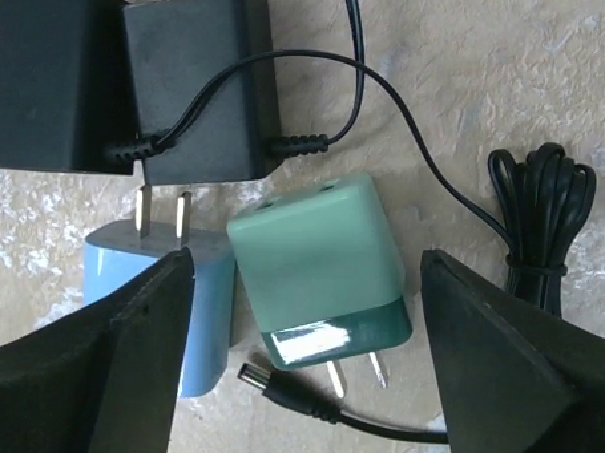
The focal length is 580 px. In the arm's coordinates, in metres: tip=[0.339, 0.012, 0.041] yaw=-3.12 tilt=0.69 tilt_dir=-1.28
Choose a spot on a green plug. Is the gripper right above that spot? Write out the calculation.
Green plug: at (318, 261)
Spot straight below the gripper: (309, 256)
Gap right in the picture ≈ 0.002 m
Gap up in the picture ≈ -0.001 m
Picture right, in the arm's axes = (cos(yaw), sin(yaw)) = (cos(-3.12), sin(-3.12)) = (-1.000, -0.022)
Picture up, in the arm's axes = (-sin(yaw), cos(yaw)) = (0.022, -1.000)
Move = gap right · picture right + gap up · picture up = 0.002 · (-1.000, -0.022) + (-0.001) · (0.022, -1.000) = (-0.002, 0.001) m
Goal = tip + move = (0.339, 0.012) + (-0.002, 0.001) = (0.337, 0.013) m
Length of the move = √((-0.002)² + 0.001²) = 0.002 m
Lined up (within 0.02 m)? 0.002 < 0.02, so yes
